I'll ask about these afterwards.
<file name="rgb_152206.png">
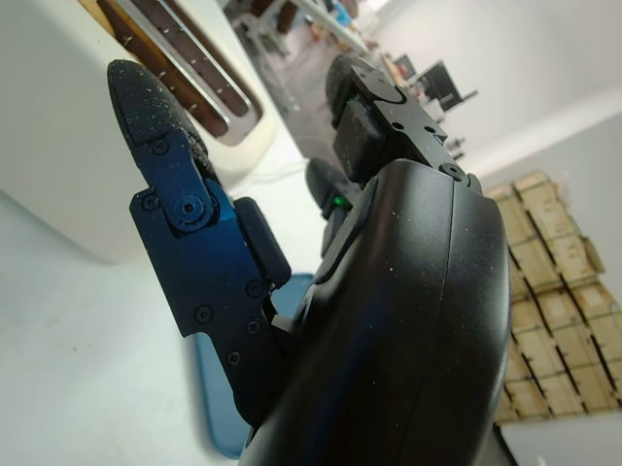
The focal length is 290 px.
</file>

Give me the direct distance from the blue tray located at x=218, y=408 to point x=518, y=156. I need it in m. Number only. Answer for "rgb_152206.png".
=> 2.98
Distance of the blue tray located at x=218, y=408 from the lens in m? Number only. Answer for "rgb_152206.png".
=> 0.26
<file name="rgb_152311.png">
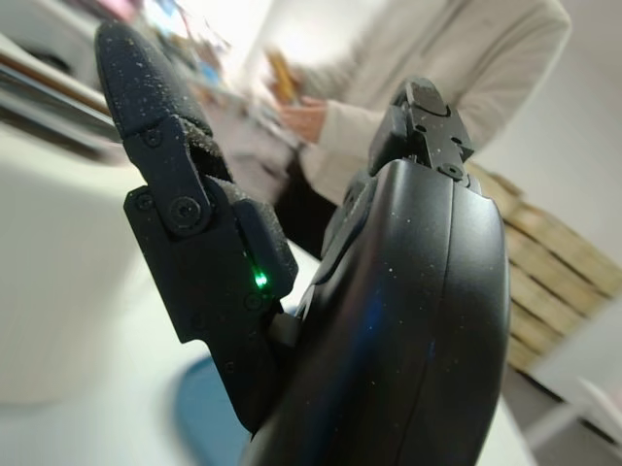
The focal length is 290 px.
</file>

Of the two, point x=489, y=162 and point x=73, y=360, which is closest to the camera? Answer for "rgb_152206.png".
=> point x=73, y=360
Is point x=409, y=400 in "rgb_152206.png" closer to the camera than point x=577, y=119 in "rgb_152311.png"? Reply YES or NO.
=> YES
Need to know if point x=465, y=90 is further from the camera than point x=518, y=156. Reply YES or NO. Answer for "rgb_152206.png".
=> YES
